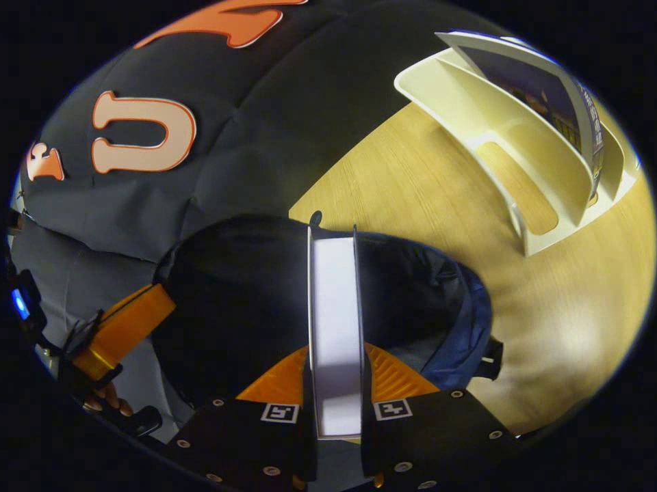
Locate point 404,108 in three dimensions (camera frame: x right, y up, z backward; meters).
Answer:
(0.180, 0.374, -0.408)

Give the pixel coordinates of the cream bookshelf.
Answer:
(504, 130)

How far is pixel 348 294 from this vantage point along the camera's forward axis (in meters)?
0.14

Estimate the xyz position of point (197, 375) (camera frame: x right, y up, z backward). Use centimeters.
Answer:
(-11.7, -13.0, -13.7)

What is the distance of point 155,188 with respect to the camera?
45.3cm

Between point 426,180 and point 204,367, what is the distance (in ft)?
1.43

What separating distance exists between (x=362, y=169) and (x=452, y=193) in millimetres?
241

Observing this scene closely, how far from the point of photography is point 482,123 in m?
0.22

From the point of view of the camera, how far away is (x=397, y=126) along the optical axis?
41.7 centimetres

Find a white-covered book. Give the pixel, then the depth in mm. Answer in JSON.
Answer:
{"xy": [336, 328], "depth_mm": 129}

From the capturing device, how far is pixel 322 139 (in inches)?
18.40

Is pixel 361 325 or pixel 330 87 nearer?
pixel 361 325

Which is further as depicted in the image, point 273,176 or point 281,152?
point 273,176

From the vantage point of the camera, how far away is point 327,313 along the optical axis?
13.4cm

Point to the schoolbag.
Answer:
[408, 294]

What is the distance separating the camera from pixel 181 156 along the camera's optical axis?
395mm

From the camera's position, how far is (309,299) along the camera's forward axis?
14.0 cm

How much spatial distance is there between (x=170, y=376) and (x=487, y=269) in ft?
1.27

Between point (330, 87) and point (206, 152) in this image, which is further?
point (206, 152)

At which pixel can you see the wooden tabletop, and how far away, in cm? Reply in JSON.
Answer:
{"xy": [434, 199], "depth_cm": 33.1}

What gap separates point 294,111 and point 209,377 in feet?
1.67
